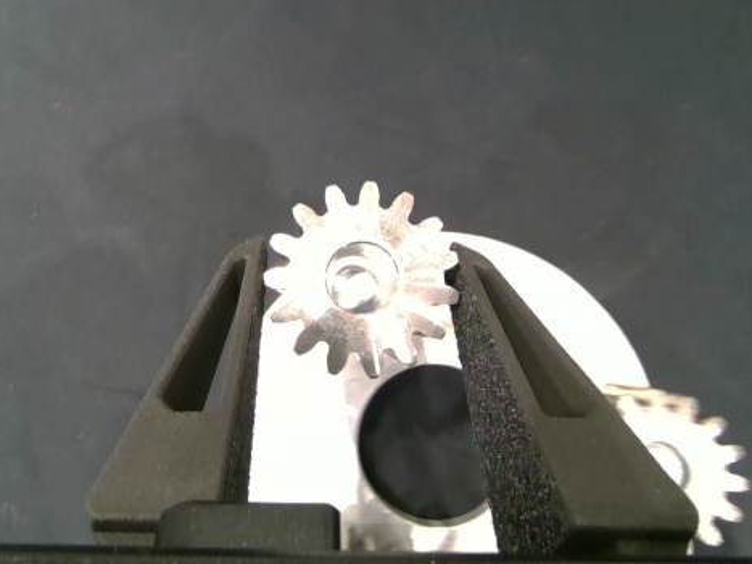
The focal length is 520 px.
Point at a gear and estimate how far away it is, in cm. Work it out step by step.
Location: (367, 295)
Edges: (264, 279), (443, 279)
Size in pixels = 443 - 264 = 179 px
True size ≈ 3.6 cm
Depth = focal length * true size / size in pixels = 520 * 3.6 / 179 = 10.5 cm
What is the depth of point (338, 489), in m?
0.168
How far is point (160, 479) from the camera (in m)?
0.067
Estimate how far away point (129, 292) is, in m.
0.189
